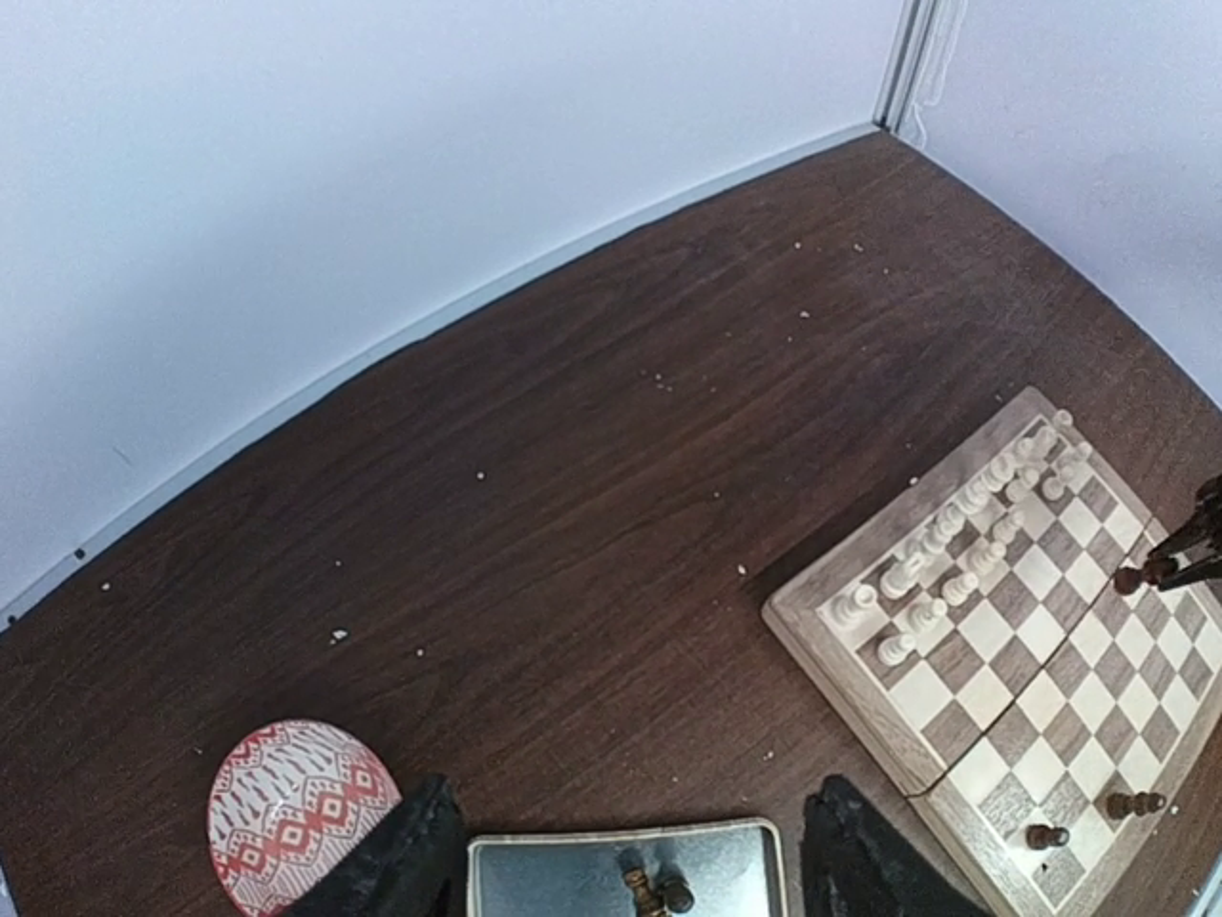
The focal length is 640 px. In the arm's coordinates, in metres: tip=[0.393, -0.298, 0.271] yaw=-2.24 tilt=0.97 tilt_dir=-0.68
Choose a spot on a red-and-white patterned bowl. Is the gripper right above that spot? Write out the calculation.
Red-and-white patterned bowl: at (302, 791)
Where the gripper would land: (629, 824)
Offset right in the picture ≈ -0.183 m
Offset up in the picture ≈ 0.001 m
Picture right, in the arm's axes = (cos(yaw), sin(yaw)) = (cos(-2.24), sin(-2.24)) = (-0.620, -0.784)
Picture up, in the arm's axes = (-sin(yaw), cos(yaw)) = (0.784, -0.620)
Move = offset right * picture right + offset up * picture up = -0.183 * (-0.620, -0.784) + 0.001 * (0.784, -0.620) = (0.114, 0.143) m
New position = tip + move = (0.393, -0.298) + (0.114, 0.143) = (0.507, -0.155) m
Length of the move = sqrt(0.114^2 + 0.143^2) = 0.183 m
Lined up (within 0.02 m)? 0.183 >= 0.02, so no
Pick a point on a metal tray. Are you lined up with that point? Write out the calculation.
Metal tray: at (524, 874)
Where the gripper would land: (629, 824)
Offset right in the picture ≈ -0.055 m
Offset up in the picture ≈ -0.030 m
Picture right, in the arm's axes = (cos(yaw), sin(yaw)) = (cos(-2.24), sin(-2.24)) = (-0.620, -0.784)
Picture up, in the arm's axes = (-sin(yaw), cos(yaw)) = (0.784, -0.620)
Move = offset right * picture right + offset up * picture up = -0.055 * (-0.620, -0.784) + (-0.030) * (0.784, -0.620) = (0.011, 0.062) m
New position = tip + move = (0.393, -0.298) + (0.011, 0.062) = (0.404, -0.236) m
Length of the move = sqrt(0.011^2 + 0.062^2) = 0.063 m
Lined up (within 0.02 m)? 0.063 >= 0.02, so no
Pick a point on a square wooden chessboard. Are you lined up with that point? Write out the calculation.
Square wooden chessboard: at (1054, 696)
Where the gripper would land: (629, 824)
Offset right in the picture ≈ 0.259 m
Offset up in the picture ≈ 0.050 m
Picture right, in the arm's axes = (cos(yaw), sin(yaw)) = (cos(-2.24), sin(-2.24)) = (-0.620, -0.784)
Picture up, in the arm's axes = (-sin(yaw), cos(yaw)) = (0.784, -0.620)
Move = offset right * picture right + offset up * picture up = 0.259 * (-0.620, -0.784) + 0.050 * (0.784, -0.620) = (-0.121, -0.234) m
New position = tip + move = (0.393, -0.298) + (-0.121, -0.234) = (0.272, -0.532) m
Length of the move = sqrt((-0.121)^2 + (-0.234)^2) = 0.263 m
Lined up (within 0.02 m)? 0.263 >= 0.02, so no
